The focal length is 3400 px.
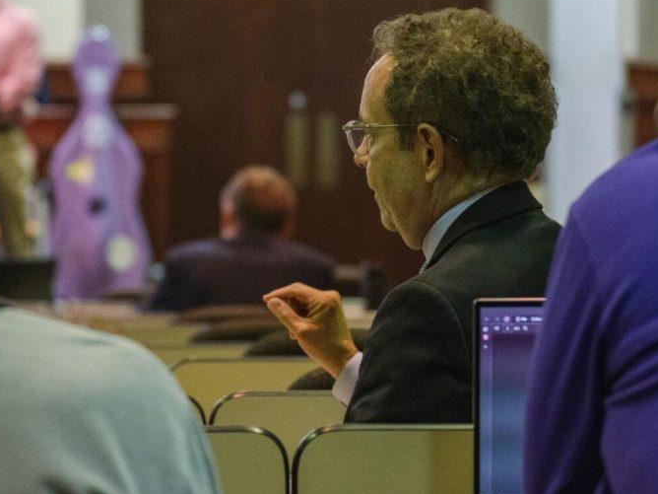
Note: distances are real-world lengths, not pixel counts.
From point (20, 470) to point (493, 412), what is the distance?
1238 mm

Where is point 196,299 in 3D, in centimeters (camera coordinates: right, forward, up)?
(-45, 1159, -18)

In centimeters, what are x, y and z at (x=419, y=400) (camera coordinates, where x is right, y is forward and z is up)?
(11, 397, -18)

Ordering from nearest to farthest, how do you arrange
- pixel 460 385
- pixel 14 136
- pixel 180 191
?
pixel 460 385 < pixel 14 136 < pixel 180 191

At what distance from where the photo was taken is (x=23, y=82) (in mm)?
15994

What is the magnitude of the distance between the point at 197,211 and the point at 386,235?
1181 mm

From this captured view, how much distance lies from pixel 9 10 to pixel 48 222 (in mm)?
1353

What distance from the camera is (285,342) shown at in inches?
237

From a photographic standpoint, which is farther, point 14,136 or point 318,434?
point 14,136

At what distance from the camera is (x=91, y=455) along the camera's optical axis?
245cm

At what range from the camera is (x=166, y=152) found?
18167mm

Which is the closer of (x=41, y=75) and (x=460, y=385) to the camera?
(x=460, y=385)

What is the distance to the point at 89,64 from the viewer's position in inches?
671

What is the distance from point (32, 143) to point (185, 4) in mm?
3422

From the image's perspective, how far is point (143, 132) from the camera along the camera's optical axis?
18.2 m

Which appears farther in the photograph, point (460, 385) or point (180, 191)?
point (180, 191)

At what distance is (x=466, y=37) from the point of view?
4.61 meters

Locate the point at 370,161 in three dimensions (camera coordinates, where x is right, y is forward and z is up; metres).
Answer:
(0.06, 4.73, 0.12)

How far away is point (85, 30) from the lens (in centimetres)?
1983

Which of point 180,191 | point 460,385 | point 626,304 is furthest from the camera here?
point 180,191

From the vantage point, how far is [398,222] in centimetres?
475

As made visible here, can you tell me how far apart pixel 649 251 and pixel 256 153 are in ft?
59.0

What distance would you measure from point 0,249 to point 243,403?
12.2 metres
